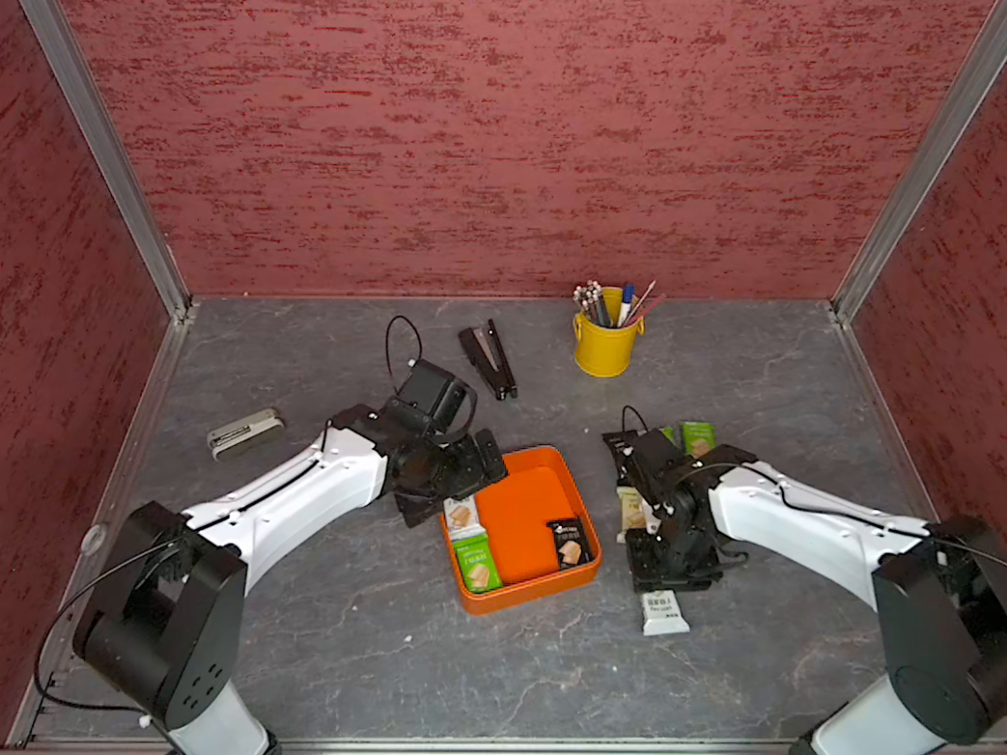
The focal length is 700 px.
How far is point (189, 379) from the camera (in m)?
1.127
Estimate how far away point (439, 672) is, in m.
0.842
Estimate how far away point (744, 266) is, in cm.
120.8
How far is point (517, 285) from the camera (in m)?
1.252
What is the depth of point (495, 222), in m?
1.142
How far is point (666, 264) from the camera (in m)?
1.213
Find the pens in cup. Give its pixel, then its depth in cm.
(620, 304), 109.7 cm
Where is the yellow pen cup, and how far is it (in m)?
(603, 351), 1.113 m
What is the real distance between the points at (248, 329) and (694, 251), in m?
0.775
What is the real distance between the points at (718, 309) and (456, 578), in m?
0.689
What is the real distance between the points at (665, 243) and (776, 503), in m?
0.677
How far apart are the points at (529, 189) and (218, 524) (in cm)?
76.1
